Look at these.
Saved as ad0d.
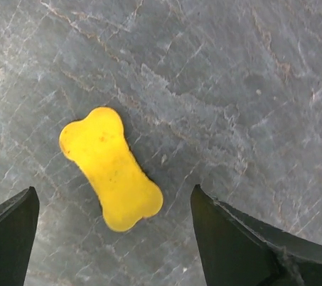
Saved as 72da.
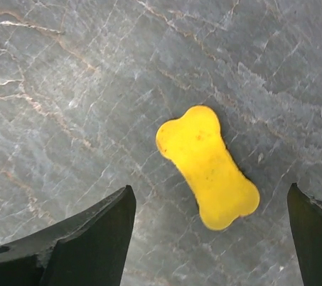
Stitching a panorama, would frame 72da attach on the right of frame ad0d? no
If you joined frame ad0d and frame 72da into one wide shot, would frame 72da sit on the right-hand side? no
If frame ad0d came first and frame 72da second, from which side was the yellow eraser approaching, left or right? left
